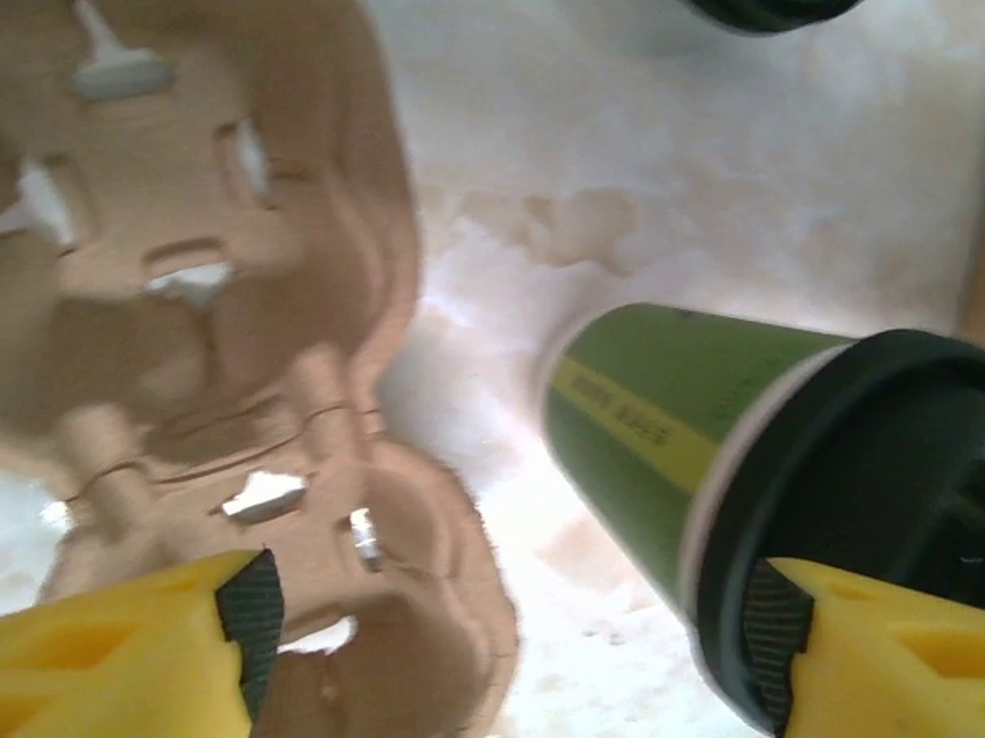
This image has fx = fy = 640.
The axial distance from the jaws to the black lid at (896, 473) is 1.8 centimetres.
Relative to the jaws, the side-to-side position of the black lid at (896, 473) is 6.4 centimetres to the right.
